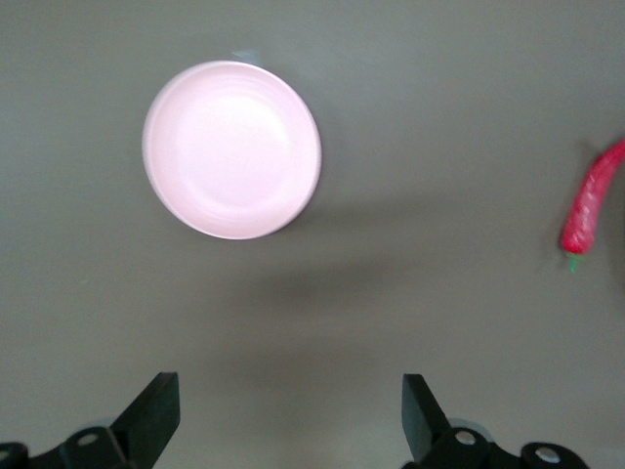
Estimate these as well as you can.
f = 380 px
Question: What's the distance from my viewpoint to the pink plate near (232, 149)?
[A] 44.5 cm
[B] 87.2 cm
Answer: [A] 44.5 cm

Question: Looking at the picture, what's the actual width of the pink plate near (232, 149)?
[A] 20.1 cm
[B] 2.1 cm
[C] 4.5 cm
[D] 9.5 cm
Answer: [A] 20.1 cm

